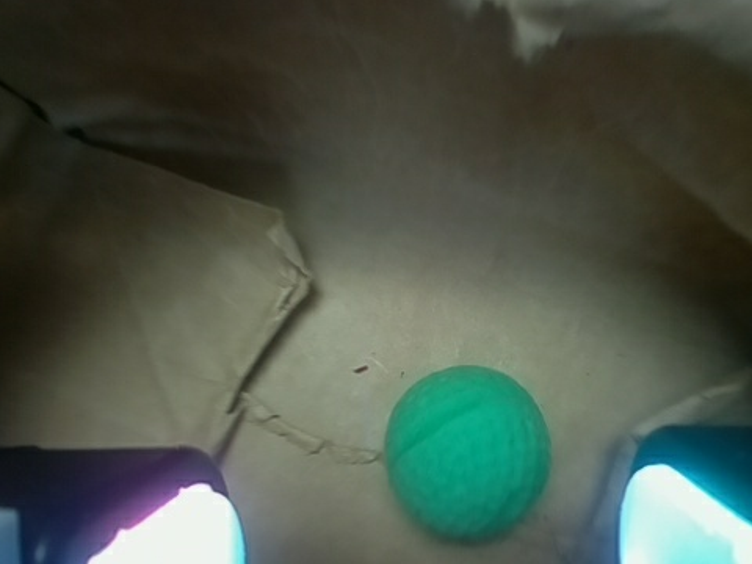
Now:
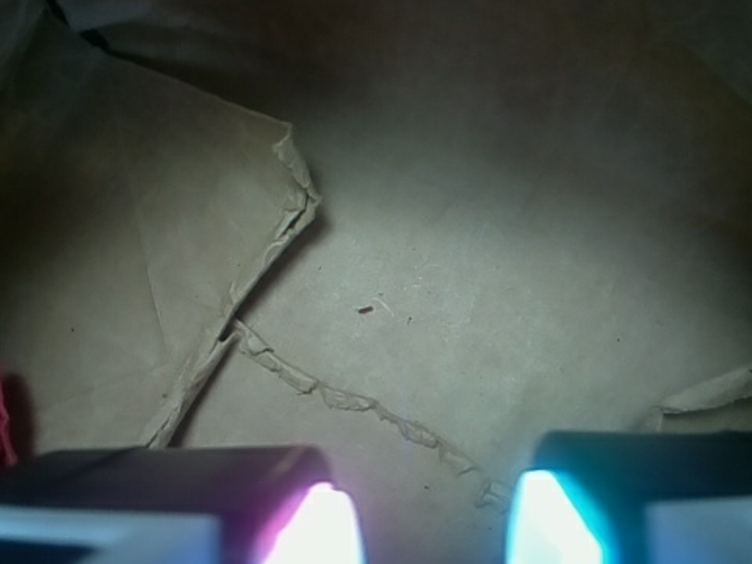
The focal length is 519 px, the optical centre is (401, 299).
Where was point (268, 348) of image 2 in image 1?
[274, 415]
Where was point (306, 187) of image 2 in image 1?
[299, 265]
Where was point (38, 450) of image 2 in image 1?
hidden
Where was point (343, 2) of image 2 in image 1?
[319, 96]
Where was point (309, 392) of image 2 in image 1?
[317, 451]
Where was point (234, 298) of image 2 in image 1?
[238, 372]
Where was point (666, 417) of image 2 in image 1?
[637, 441]
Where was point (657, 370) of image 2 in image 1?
[623, 397]
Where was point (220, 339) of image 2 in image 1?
[228, 411]
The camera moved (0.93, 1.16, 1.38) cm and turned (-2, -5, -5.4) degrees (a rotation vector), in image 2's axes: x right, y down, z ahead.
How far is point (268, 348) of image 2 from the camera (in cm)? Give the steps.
In image 1: (274, 415)
Lens distortion: small
With the camera's turn undone = (274, 415) rotated by (2, 5, 5.4) degrees = (313, 384)
Parallax in x = 313 - 268 = 45 px
Pixels from centre = 313 - 401 = -88 px
Depth = (focal length * move right - pixels from centre * move ahead) / parallax = (519 * 0.93 - (-88) * 1.38) / 45 = (482.67 - (-121.44)) / 45 = 604.11 / 45 = 13.4 cm
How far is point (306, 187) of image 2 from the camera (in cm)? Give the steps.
In image 1: (299, 265)
Lens distortion: small
With the camera's turn undone = (299, 265) rotated by (2, 5, 5.4) degrees = (349, 240)
Parallax in y = 240 - 187 = 53 px
Pixels from centre = 240 - 299 = -59 px
Depth = (focal length * move down - pixels from centre * move ahead) / parallax = (519 * 1.16 - (-59) * 1.38) / 53 = (602.04 - (-81.42)) / 53 = 683.46 / 53 = 12.9 cm
